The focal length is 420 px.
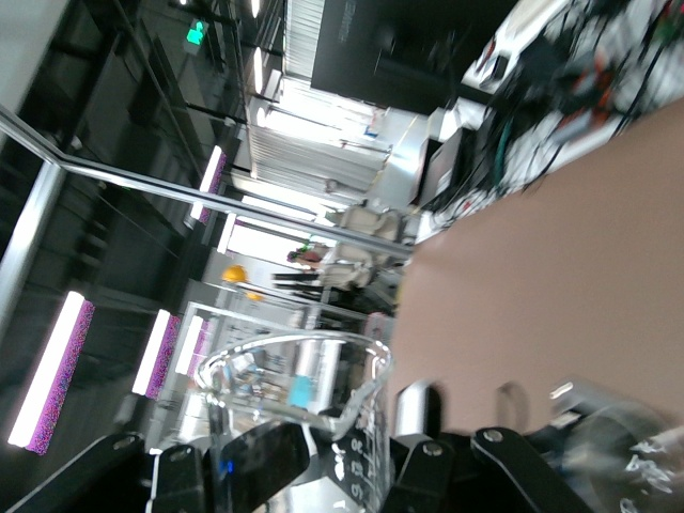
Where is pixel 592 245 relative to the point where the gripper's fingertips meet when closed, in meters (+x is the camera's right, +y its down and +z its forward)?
(0.339, -0.077, 0.379)

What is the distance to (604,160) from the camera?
0.563 m

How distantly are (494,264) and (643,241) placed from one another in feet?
1.093

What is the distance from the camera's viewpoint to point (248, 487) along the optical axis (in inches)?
3.60

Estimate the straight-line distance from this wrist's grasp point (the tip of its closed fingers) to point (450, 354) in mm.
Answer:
765

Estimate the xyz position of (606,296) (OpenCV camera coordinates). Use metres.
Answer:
(0.316, 0.046, 0.494)

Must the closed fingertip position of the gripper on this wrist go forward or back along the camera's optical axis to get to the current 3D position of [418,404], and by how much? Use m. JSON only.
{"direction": "forward", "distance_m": 0.134}

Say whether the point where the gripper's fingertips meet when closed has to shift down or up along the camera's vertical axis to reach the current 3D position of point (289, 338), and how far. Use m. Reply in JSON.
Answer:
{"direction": "up", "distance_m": 0.028}

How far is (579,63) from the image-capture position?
2.142ft

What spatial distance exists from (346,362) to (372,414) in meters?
0.033

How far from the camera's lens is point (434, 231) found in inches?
47.40

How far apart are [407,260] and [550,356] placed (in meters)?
0.830

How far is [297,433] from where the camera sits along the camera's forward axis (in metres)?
0.112

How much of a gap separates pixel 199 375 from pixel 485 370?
26.80 inches

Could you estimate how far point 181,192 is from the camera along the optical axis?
4.146ft

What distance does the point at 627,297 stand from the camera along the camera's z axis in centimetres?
46.4

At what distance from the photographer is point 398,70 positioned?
30.88 inches

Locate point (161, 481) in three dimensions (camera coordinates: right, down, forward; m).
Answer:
(-0.042, 0.051, 0.093)

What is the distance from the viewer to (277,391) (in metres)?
0.146

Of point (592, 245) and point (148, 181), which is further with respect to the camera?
point (148, 181)

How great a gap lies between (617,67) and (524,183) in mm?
234

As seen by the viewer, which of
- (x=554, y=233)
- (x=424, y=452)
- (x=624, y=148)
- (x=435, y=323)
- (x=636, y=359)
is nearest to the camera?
(x=424, y=452)

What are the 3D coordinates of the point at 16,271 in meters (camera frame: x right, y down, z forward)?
(-0.941, 0.040, 1.176)

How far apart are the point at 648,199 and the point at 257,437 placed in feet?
1.750

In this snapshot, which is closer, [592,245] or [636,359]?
[636,359]

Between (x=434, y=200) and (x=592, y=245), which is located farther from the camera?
(x=434, y=200)

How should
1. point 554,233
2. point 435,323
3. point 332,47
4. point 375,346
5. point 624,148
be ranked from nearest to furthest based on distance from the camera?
1. point 375,346
2. point 624,148
3. point 554,233
4. point 332,47
5. point 435,323
